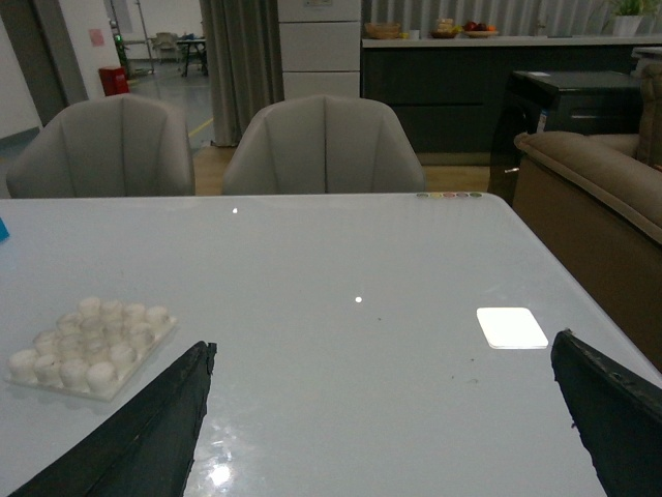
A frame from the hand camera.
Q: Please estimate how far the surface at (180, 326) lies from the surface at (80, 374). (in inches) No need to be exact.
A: 5 inches or so.
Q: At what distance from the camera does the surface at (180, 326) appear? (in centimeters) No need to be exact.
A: The depth is 51 centimeters.
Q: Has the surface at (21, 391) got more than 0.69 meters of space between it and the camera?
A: no
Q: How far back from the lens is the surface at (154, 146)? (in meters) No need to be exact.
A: About 1.00 meters.
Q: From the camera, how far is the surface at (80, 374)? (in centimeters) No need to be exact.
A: That's 41 centimeters.
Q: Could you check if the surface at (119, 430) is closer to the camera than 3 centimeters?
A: no
